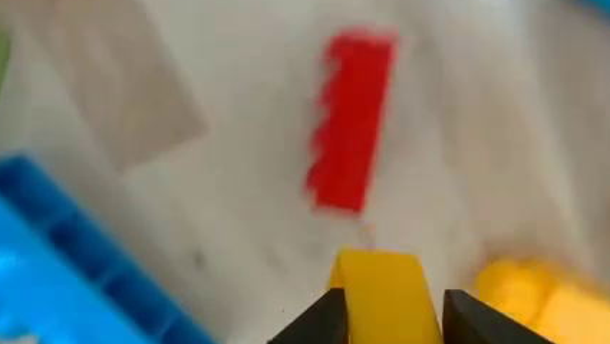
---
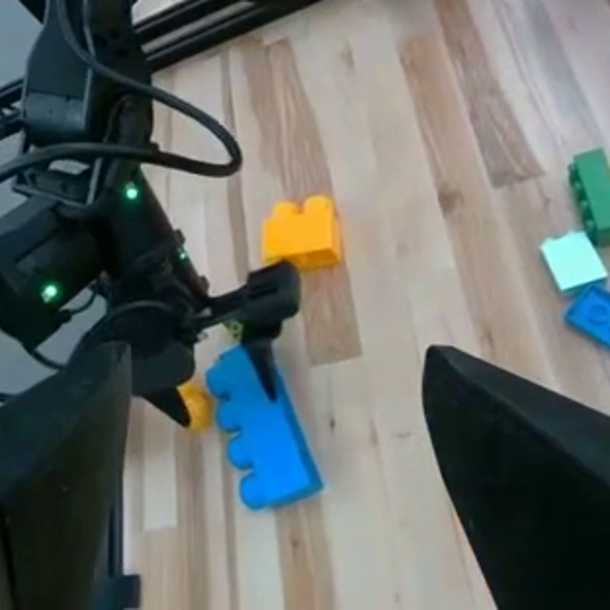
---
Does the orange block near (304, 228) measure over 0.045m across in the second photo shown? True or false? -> true
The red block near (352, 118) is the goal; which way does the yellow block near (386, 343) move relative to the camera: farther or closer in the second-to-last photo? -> farther
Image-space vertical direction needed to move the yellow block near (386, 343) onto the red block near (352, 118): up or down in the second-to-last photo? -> up
